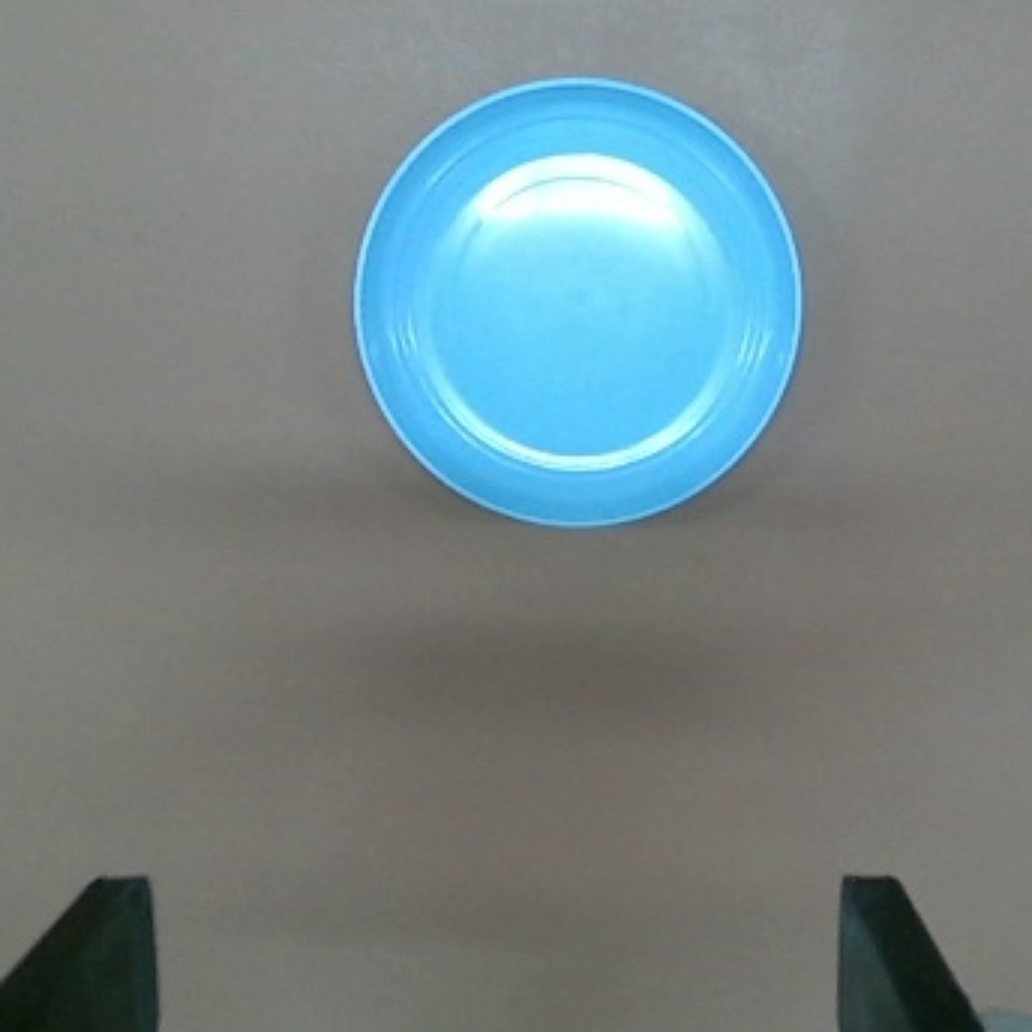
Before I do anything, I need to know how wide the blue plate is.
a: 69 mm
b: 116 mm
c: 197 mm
c
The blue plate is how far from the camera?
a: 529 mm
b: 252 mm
a
